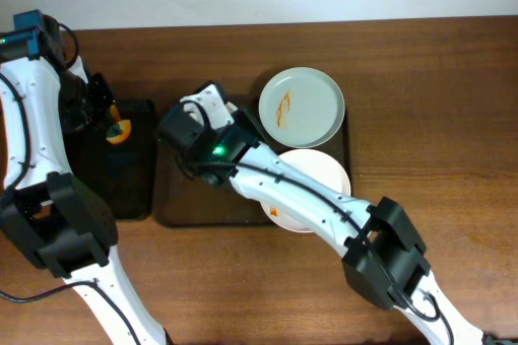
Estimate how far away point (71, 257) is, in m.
0.554
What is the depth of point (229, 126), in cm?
61.5
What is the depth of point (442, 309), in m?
0.608
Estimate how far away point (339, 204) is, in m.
0.533
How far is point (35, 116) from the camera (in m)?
0.543
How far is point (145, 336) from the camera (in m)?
0.643
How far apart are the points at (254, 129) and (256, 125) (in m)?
0.008
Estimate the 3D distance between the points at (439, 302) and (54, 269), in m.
0.479
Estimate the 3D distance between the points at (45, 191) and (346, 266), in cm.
34.9
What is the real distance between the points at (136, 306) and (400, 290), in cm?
36.0
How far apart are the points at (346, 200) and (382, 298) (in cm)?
12.1
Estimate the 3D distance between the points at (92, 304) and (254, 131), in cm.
34.1
